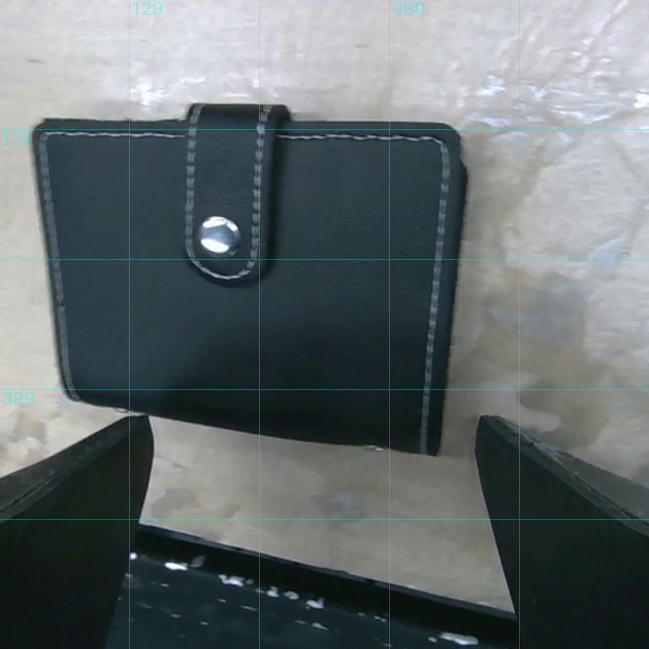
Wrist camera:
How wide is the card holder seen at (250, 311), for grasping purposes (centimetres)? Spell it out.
ten centimetres
